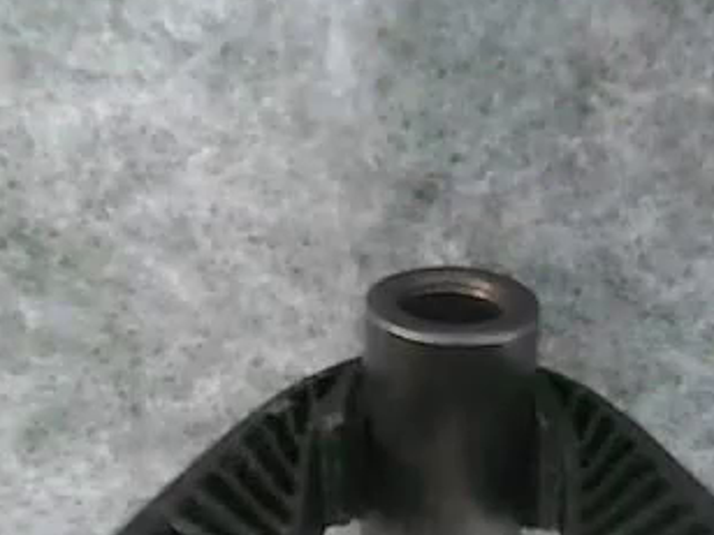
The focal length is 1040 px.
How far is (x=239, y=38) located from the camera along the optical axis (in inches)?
4.81

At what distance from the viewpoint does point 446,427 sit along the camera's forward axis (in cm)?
10.8

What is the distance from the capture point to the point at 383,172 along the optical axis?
0.407 feet

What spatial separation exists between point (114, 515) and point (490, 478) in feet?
0.178

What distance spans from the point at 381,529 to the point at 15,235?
0.056 metres

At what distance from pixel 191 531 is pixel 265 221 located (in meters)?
0.042

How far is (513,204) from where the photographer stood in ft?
0.403

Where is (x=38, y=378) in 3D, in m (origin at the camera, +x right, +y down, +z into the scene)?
(-0.039, 0.014, 0.137)

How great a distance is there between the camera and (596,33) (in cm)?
11.6

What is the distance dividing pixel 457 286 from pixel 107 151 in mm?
44

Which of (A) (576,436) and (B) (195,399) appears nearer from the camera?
(A) (576,436)

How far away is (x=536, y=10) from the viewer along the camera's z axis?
0.381 feet

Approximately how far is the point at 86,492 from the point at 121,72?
5.4 cm

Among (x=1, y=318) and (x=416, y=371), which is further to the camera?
(x=1, y=318)

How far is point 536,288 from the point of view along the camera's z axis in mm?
125

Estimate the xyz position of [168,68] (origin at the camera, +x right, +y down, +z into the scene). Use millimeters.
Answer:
(-21, -23, 124)

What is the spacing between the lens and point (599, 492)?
101 millimetres

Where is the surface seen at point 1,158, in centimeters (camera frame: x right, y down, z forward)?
(-4.1, -1.3, 13.0)

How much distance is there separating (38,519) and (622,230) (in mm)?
83

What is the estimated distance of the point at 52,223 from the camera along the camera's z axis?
0.431 feet

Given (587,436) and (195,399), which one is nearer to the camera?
(587,436)
